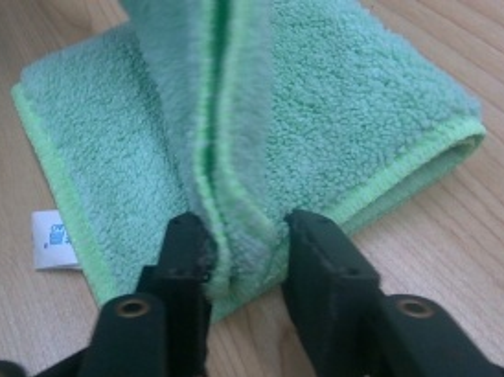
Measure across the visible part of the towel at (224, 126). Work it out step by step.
Real span: about 11.2 cm
Edge pixels: (68, 228), (381, 24)
Apparent span = sqrt((381 - 68)^2 + (228 - 24)^2) = 374 px
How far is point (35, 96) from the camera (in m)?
0.161
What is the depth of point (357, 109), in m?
0.103
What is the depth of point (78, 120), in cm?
15.0
